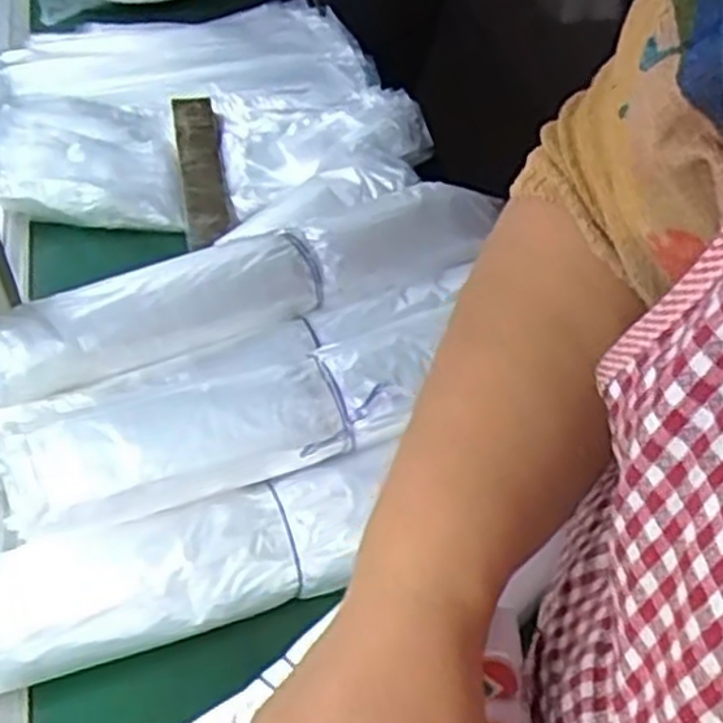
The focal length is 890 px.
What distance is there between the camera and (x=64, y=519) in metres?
0.474

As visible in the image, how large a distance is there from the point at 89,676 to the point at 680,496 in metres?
0.382

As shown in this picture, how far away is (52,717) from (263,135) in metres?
0.529

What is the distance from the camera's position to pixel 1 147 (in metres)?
0.770

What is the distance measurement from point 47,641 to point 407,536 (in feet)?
0.868

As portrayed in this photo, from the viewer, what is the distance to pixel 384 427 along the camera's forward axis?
53.8 cm

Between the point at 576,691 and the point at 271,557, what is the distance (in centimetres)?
23.9

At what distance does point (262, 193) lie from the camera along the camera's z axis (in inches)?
30.35

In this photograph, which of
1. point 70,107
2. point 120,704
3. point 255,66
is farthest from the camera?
point 255,66

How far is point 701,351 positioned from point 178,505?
34.8cm

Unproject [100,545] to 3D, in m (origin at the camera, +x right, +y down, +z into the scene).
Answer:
(-0.144, 0.102, 0.490)

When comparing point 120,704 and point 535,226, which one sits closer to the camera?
point 535,226

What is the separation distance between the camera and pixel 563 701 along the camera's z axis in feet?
1.033

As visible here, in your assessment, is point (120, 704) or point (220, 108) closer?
point (120, 704)

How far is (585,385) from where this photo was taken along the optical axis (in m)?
0.338

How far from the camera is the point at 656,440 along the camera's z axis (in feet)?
0.793

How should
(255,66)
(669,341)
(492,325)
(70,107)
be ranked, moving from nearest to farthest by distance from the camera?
(669,341)
(492,325)
(70,107)
(255,66)

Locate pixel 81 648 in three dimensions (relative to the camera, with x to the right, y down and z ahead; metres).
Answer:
(-0.151, 0.155, 0.479)

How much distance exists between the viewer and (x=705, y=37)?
237mm

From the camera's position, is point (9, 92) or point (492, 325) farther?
point (9, 92)

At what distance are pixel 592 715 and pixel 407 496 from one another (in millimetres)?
94

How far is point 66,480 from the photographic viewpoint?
47.0 cm

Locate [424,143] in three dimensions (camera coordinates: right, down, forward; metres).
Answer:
(0.057, -0.196, 0.797)
